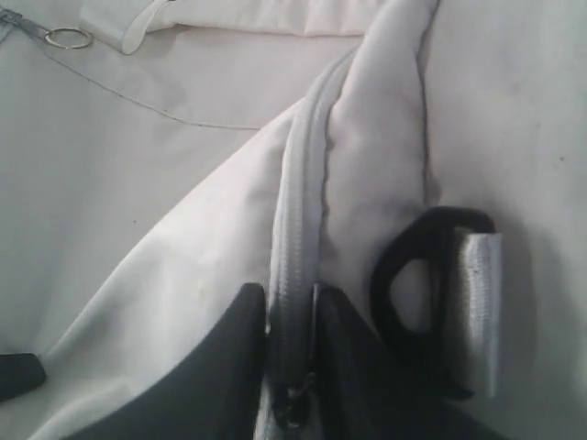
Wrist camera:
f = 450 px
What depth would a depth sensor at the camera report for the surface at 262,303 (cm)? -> Approximately 10.4 cm.
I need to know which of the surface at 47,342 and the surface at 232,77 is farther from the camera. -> The surface at 232,77 is further away.
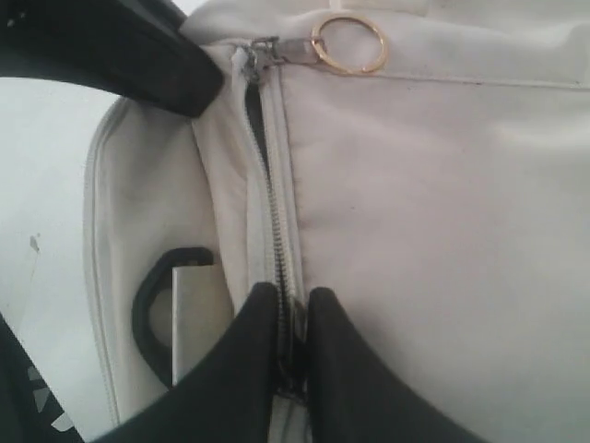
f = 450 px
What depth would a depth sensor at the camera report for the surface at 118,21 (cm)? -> Approximately 16.1 cm.
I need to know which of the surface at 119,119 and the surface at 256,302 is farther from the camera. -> The surface at 119,119 is further away.
